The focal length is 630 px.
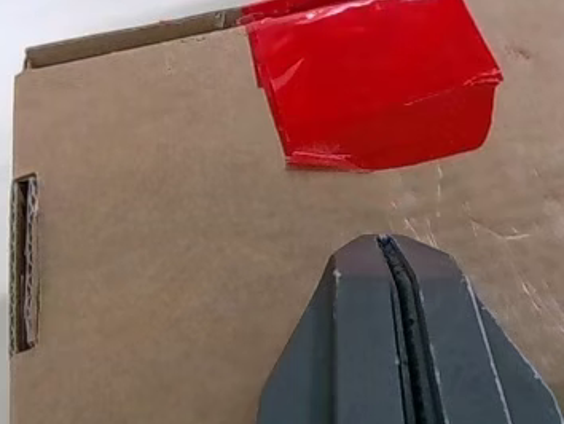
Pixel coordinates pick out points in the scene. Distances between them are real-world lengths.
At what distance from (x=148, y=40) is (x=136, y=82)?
0.013 meters

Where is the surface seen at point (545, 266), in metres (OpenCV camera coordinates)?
(0.043, 0.009, 0.099)

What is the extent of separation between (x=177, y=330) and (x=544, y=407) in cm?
5.7

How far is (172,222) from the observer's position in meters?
0.110

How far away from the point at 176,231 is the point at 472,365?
6.1 cm

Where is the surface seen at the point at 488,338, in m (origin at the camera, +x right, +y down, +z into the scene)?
(0.022, 0.014, 0.065)

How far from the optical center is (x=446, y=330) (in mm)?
66

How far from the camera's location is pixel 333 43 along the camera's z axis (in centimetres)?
12.7

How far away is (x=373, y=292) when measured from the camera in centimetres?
7.1

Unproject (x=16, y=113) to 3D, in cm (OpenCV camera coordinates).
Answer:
(-5.1, -1.9, 12.6)

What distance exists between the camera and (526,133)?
0.109 meters

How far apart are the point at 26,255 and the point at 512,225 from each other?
0.082 meters

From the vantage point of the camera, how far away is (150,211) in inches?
4.40

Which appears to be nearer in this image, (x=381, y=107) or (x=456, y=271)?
(x=456, y=271)

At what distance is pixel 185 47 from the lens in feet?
0.419

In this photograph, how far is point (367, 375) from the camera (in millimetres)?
61

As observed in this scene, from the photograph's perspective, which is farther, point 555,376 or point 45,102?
point 45,102

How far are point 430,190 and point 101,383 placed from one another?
0.202 feet

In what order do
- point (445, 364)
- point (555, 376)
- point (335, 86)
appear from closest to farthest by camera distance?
point (445, 364), point (555, 376), point (335, 86)

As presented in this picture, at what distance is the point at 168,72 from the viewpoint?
126 mm

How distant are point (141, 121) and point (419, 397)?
0.081 meters

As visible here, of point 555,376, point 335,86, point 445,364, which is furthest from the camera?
point 335,86

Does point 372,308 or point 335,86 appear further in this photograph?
point 335,86
